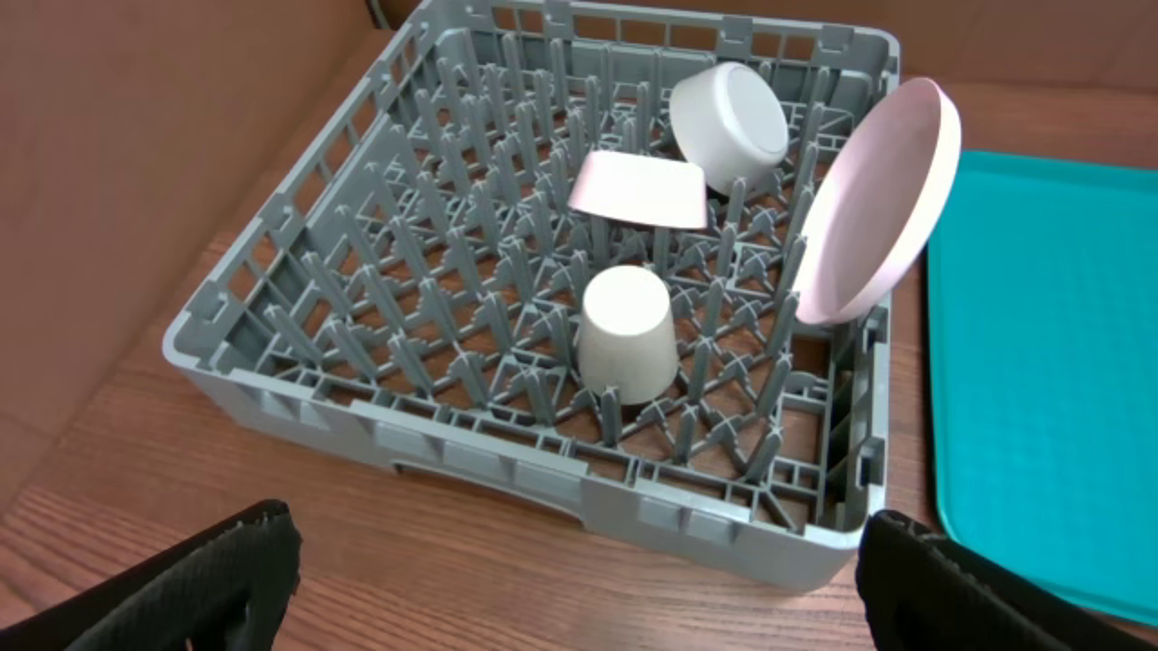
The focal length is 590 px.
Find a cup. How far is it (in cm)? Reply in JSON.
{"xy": [628, 358], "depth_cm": 39.5}
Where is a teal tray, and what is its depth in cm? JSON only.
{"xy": [1043, 245], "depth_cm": 52.5}
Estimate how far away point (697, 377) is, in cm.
42.8
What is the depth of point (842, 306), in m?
0.399
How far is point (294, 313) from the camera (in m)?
0.520
